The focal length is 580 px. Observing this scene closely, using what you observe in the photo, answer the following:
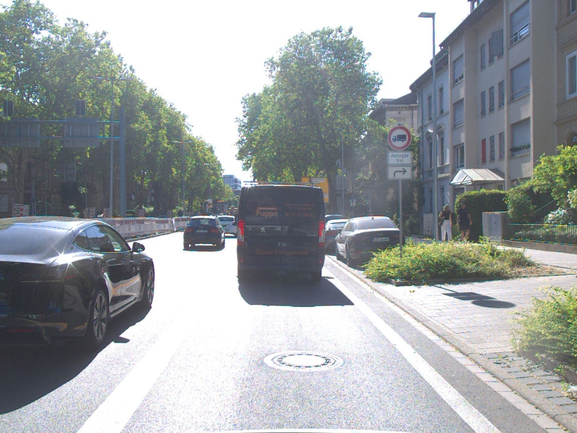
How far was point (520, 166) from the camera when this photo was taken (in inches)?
1178

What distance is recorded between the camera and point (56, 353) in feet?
19.0

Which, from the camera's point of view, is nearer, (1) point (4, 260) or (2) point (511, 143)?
(1) point (4, 260)

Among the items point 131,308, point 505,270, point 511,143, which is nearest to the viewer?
point 131,308

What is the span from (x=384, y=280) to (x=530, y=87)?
19.0 metres

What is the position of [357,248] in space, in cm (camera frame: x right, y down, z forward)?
(205, 90, 1735)

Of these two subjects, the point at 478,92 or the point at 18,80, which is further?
the point at 18,80

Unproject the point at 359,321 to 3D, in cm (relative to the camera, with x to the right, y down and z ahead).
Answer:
(102, 144, 840)

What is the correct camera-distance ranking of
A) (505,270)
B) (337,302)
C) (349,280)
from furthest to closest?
1. (349,280)
2. (505,270)
3. (337,302)

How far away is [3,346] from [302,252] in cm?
823

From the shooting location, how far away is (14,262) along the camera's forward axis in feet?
17.8

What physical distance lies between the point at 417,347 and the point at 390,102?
66641mm

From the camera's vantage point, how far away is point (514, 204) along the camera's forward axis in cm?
2271

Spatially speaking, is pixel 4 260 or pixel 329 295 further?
pixel 329 295

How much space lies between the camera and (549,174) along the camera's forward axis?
22723 mm

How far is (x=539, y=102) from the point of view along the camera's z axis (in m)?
28.1

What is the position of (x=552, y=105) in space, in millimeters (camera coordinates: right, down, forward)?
(12718, -5087, 28135)

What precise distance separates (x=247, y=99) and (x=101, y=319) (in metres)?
70.6

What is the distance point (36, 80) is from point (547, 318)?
4562 centimetres

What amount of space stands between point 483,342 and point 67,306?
4715mm

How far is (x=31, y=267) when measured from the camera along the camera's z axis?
542 centimetres

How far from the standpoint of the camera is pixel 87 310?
20.2ft

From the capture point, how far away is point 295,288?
12.5 m
